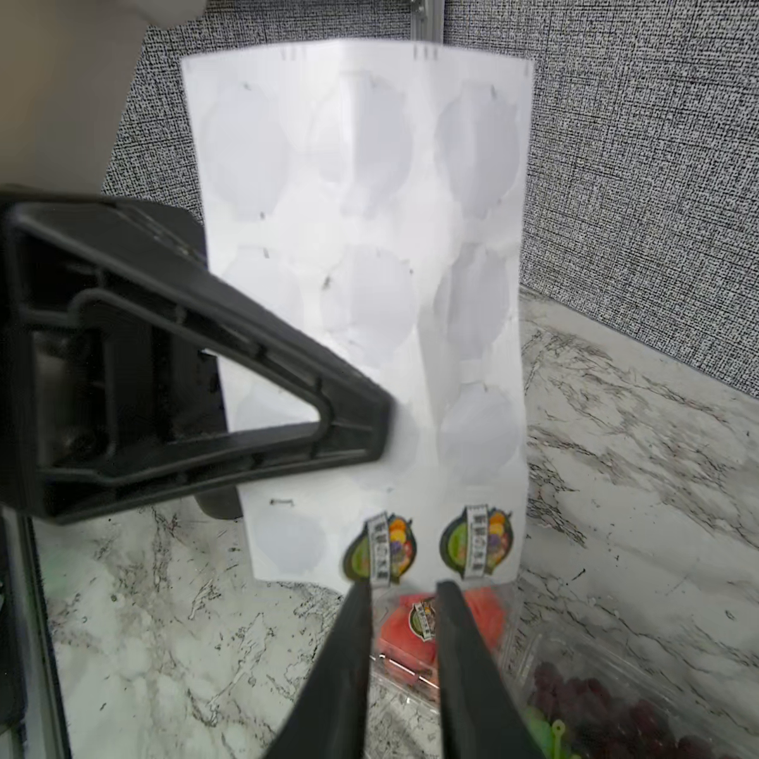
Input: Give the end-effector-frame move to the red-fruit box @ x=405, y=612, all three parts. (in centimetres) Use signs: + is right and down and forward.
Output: (-0.2, +20.9, +14.7)
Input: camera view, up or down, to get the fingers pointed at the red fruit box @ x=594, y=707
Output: down
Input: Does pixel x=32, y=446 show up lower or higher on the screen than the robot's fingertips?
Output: higher
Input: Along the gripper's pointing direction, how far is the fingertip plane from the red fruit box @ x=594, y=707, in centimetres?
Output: 8.1
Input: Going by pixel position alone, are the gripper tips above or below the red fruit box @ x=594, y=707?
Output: above
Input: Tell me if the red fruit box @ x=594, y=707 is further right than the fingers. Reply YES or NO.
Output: YES
